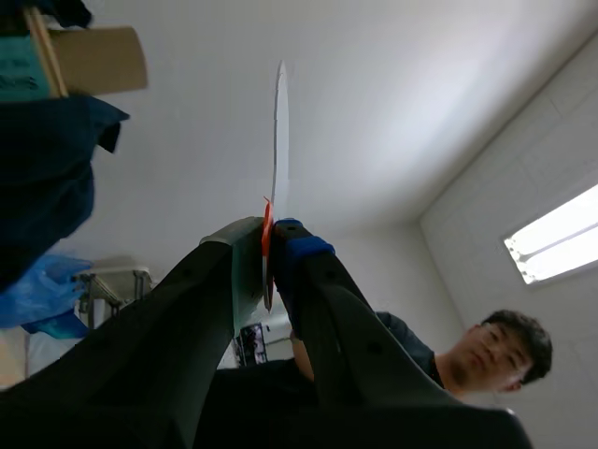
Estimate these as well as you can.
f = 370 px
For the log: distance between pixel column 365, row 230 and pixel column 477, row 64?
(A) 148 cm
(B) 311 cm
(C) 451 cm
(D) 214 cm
A

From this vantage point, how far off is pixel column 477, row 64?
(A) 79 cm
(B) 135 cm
B

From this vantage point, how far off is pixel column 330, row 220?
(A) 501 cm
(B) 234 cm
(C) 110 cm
B

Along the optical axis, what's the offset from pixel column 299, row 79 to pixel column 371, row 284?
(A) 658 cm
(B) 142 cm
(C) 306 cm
B

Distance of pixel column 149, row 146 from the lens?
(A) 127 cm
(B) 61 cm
A

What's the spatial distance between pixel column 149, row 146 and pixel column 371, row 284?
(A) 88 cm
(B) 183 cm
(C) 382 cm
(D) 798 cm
B

